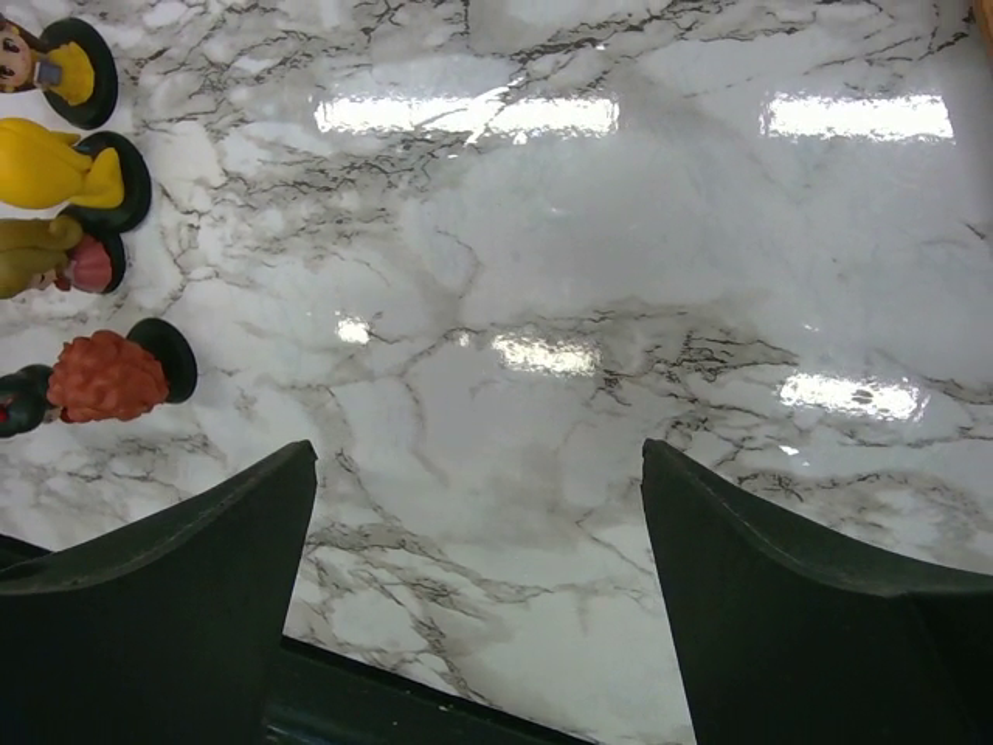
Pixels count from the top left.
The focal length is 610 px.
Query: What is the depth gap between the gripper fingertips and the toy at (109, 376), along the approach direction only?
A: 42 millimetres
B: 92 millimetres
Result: B
